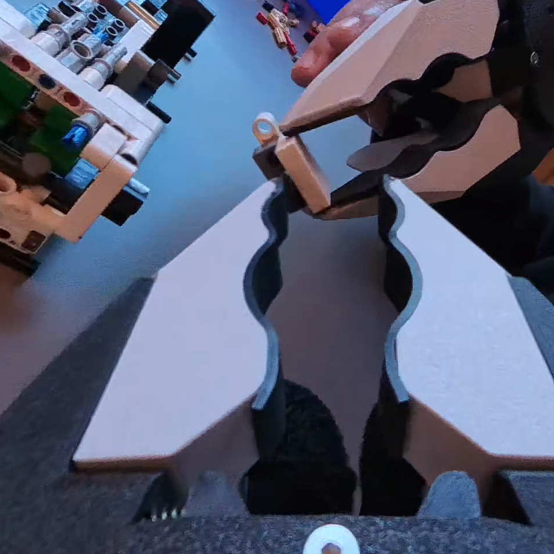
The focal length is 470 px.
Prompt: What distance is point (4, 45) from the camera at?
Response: It's roughly 14 cm from the lens.

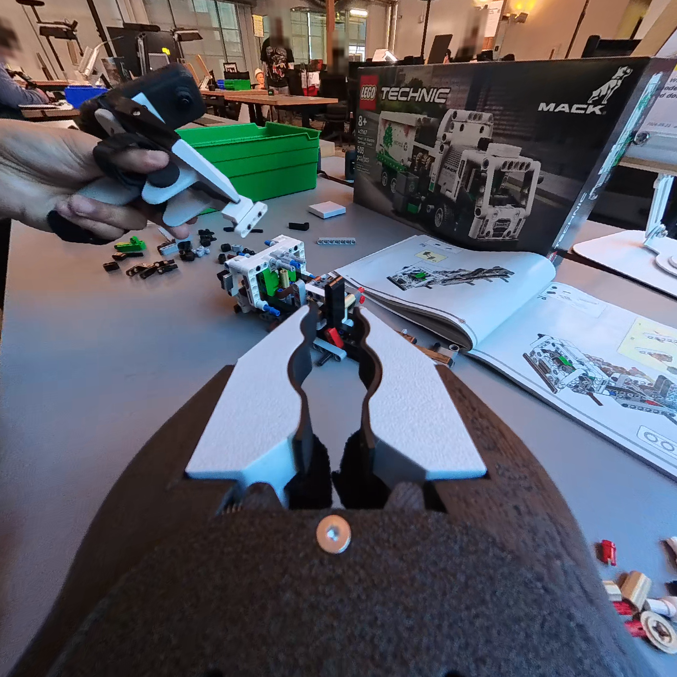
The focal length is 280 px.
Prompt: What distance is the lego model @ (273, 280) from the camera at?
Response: It's roughly 26 cm from the lens.

